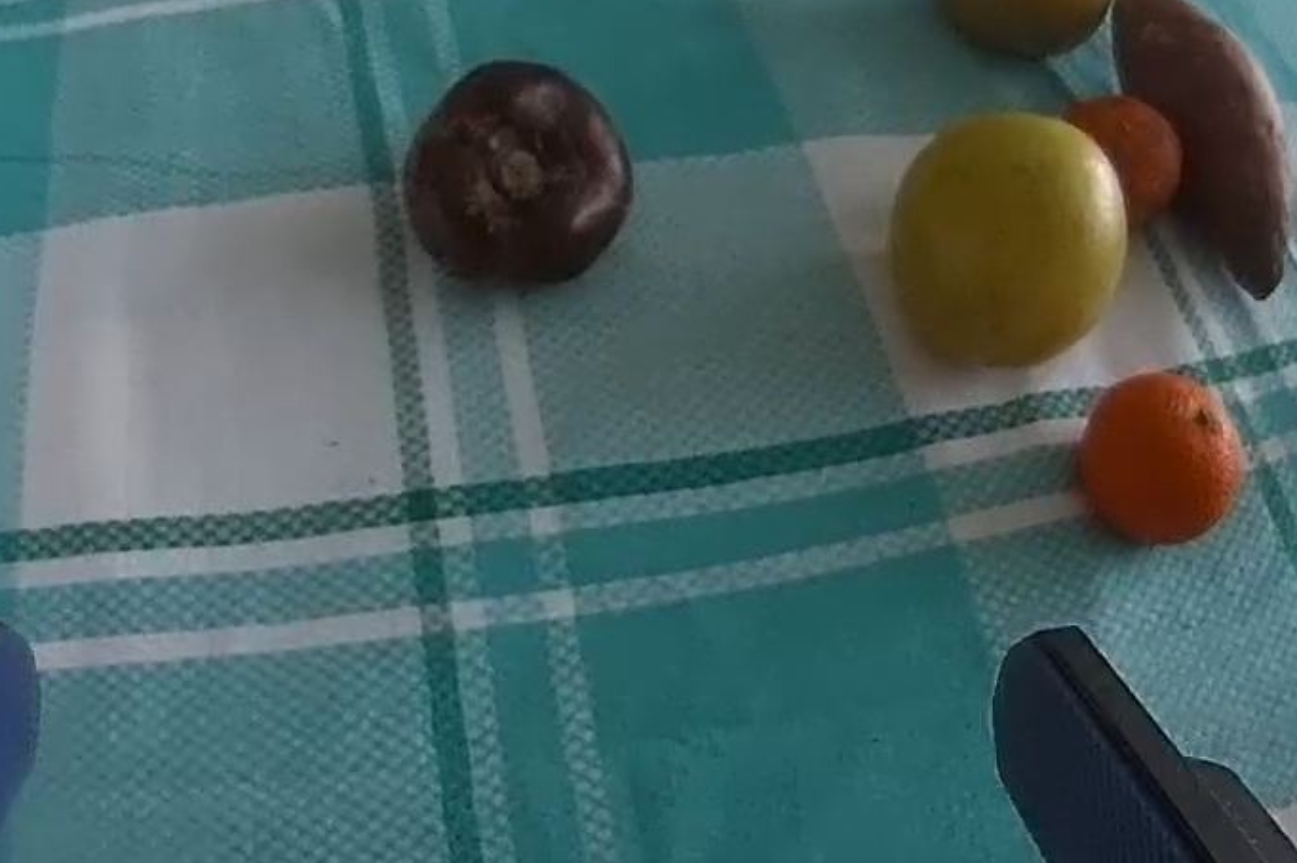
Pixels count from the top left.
Is the dark chestnut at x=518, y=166 slimmer than 10 cm? Write 1 for yes and 0 for no. 1
If the sweet potato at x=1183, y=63 were picked up and set down at the dark chestnut, which way would it have moved across the image: left or right? left
Which way, left or right, should the yellow fruit at x=1014, y=200 be dragged across the image to reach the dark chestnut? left
Should the yellow fruit at x=1014, y=200 go down or up in the frame in order to reach the sweet potato? up
